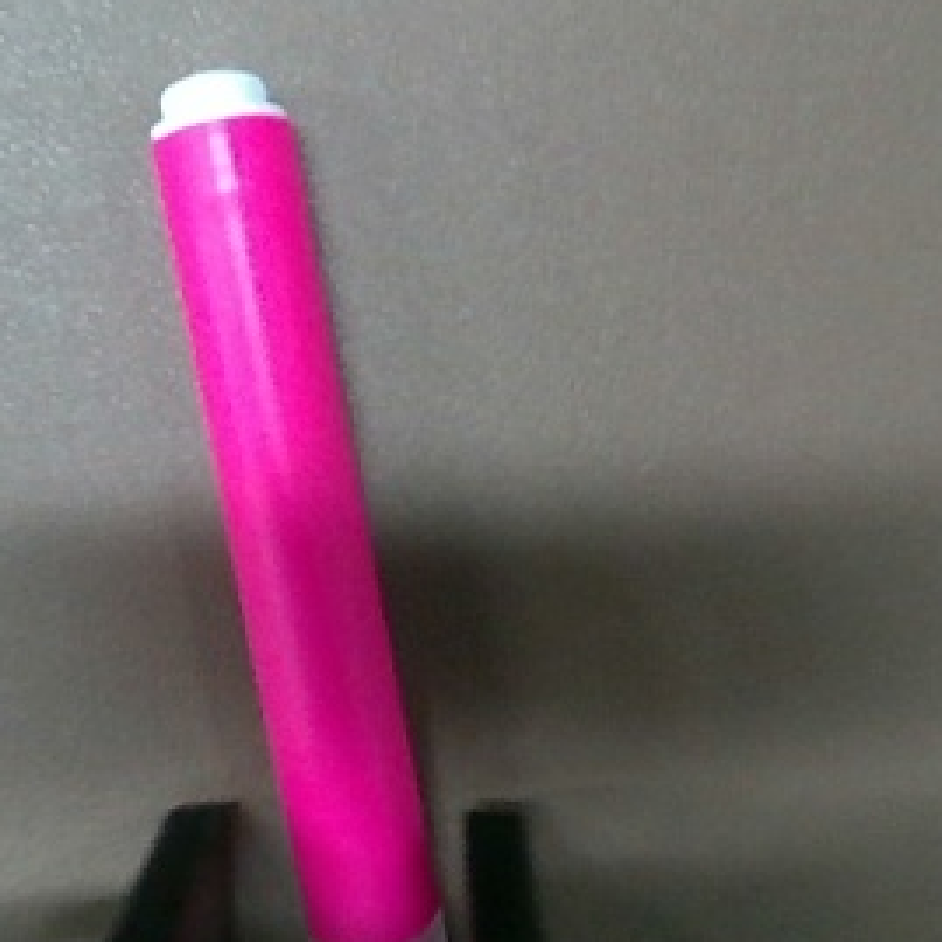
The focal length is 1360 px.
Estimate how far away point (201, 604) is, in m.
0.150
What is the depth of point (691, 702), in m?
0.158
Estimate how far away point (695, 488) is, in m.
0.157
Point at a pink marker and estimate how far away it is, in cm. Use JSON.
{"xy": [229, 166], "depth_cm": 13.8}
